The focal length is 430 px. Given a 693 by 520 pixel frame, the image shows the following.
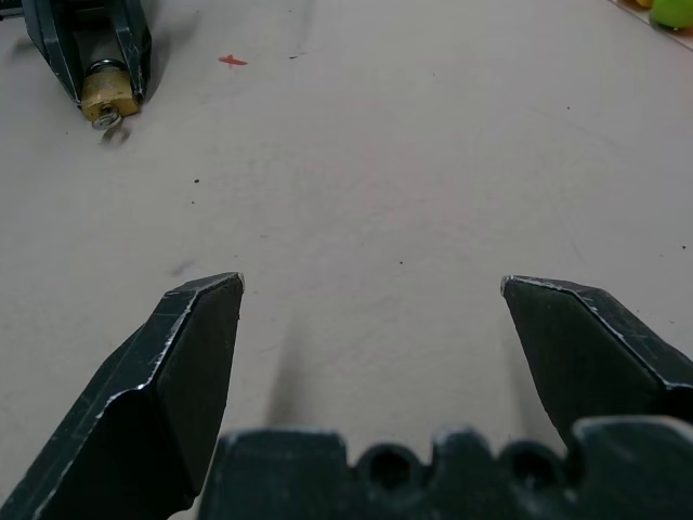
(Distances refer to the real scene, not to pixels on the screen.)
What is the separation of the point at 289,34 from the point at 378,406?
21.6cm

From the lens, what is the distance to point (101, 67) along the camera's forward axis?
21.4cm

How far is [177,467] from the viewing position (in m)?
0.064

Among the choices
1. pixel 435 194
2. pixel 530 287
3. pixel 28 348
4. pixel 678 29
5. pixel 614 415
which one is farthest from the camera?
pixel 678 29

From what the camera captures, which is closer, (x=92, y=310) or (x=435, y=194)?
(x=92, y=310)

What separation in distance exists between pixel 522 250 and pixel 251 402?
0.111m

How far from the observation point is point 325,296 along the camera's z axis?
0.488 ft

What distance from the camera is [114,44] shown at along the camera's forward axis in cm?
24.0

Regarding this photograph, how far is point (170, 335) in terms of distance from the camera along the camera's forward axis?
0.217 ft

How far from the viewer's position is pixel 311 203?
17.5 cm

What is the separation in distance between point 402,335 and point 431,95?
0.135 m

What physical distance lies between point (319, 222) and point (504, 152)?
0.303ft

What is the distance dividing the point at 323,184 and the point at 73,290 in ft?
0.338

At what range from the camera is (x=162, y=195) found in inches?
7.06

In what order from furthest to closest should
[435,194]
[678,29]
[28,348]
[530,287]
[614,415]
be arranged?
1. [678,29]
2. [435,194]
3. [28,348]
4. [530,287]
5. [614,415]

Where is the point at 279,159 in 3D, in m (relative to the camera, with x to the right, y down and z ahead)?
(-0.027, -0.044, 0.189)

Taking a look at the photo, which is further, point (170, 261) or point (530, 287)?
point (170, 261)

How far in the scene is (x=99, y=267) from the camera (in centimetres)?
15.8

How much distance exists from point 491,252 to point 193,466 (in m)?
0.127

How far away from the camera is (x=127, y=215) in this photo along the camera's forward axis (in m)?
0.174

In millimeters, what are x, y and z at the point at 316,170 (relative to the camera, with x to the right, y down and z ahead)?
(-11, -39, 185)

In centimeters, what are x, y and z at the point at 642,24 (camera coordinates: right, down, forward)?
(18.3, -14.2, 25.4)

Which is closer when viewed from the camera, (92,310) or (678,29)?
(92,310)
